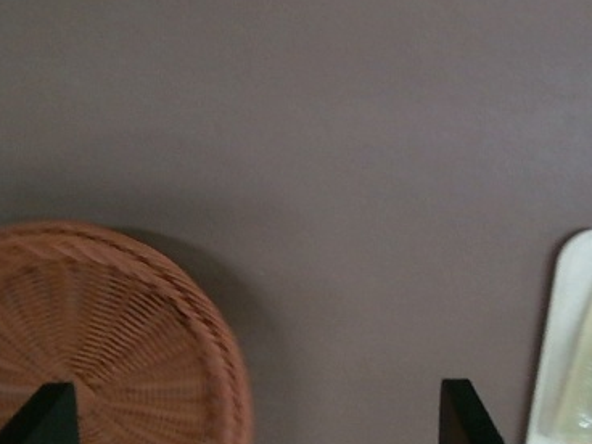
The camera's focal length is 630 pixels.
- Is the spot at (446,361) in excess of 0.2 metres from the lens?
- Yes.
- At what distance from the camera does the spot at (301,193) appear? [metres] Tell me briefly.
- Around 0.51 metres.
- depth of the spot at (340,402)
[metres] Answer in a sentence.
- The depth is 0.53 metres.
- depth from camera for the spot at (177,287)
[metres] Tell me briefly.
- Maybe 0.47 metres.
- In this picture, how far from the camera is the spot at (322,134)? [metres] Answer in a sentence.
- I'd say 0.50 metres.
